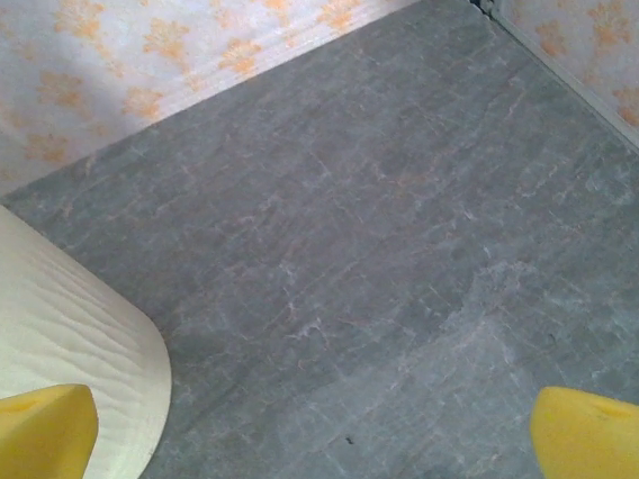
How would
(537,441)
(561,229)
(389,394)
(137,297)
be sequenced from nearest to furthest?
(537,441), (389,394), (561,229), (137,297)

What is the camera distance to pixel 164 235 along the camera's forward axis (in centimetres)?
50.3

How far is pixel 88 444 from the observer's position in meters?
0.091

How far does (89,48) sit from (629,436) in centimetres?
59.0

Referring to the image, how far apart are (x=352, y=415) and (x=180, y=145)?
0.398 m

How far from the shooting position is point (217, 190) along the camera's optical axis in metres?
0.517

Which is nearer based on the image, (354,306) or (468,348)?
(468,348)

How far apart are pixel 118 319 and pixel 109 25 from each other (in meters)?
0.342

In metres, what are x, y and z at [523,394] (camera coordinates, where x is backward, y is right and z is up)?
(-0.343, 0.160, -0.121)

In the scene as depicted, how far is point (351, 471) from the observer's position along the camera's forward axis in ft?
1.128

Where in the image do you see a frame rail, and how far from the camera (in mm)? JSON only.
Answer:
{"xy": [578, 82], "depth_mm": 528}

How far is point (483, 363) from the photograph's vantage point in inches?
14.21

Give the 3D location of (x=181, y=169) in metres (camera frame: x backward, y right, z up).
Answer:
(-0.549, -0.173, 0.088)

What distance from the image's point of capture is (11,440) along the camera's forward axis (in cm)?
6.8

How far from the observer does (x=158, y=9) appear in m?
0.495

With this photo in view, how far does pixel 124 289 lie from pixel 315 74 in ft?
1.170

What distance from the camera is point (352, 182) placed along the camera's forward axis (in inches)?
18.84

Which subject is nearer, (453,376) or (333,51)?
(453,376)
